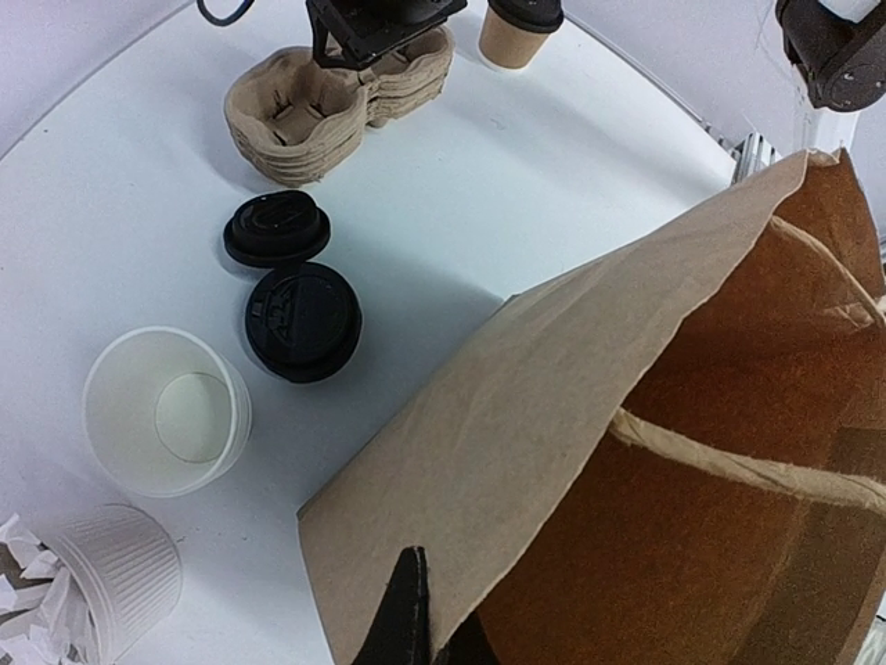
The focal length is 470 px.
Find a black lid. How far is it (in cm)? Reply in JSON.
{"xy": [302, 311], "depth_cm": 34.4}
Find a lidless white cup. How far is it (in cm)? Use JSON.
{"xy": [118, 554], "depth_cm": 21.9}
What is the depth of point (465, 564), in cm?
7.5
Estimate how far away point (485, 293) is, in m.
0.424
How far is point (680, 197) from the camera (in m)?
0.525
